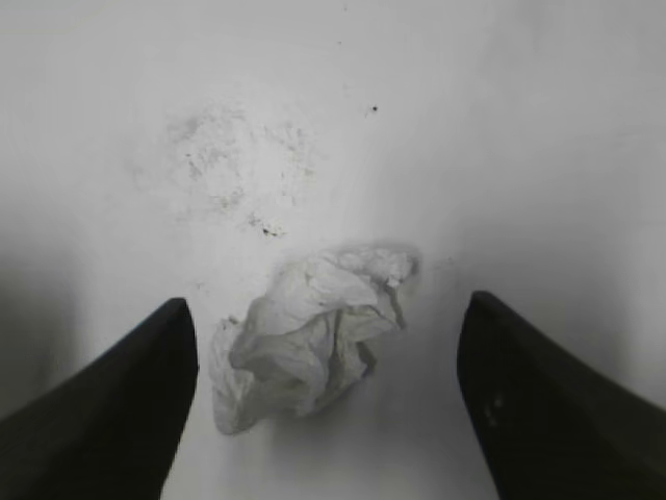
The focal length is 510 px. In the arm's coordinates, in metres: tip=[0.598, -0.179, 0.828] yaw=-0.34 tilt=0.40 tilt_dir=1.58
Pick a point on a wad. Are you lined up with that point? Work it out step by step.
Wad: pixel (307, 339)
Where the gripper would land: (348, 302)
Offset right in the picture ≈ -0.013 m
Offset up in the picture ≈ -0.011 m
Picture right, in the arm's axes = (cos(yaw), sin(yaw)) = (cos(-0.34), sin(-0.34)) = (0.943, -0.333)
Picture up, in the arm's axes = (-sin(yaw), cos(yaw)) = (0.333, 0.943)
Move = offset right × picture right + offset up × picture up = -0.013 × (0.943, -0.333) + (-0.011) × (0.333, 0.943) = (-0.016, -0.006) m
Goal = tip + move = (0.598, -0.179) + (-0.016, -0.006) = (0.582, -0.185) m
Distance to move = √((-0.016)² + (-0.006)²) = 0.017 m
Lined up (within 0.02 m)? 0.017 < 0.02, so yes
